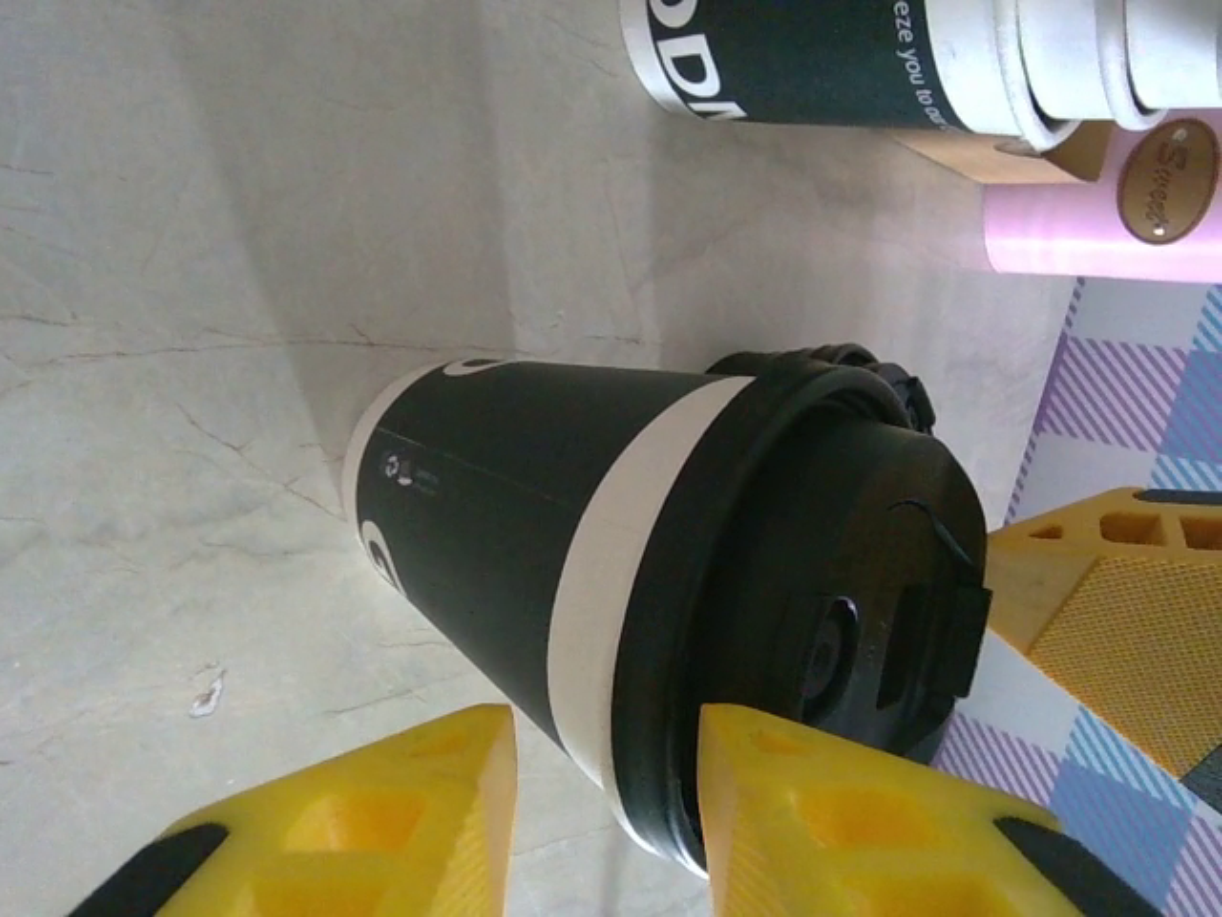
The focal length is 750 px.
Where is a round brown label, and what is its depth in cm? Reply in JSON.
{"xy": [1169, 180], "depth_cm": 36.4}
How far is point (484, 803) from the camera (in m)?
0.07
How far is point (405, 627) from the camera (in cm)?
21.1
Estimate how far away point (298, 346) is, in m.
0.17
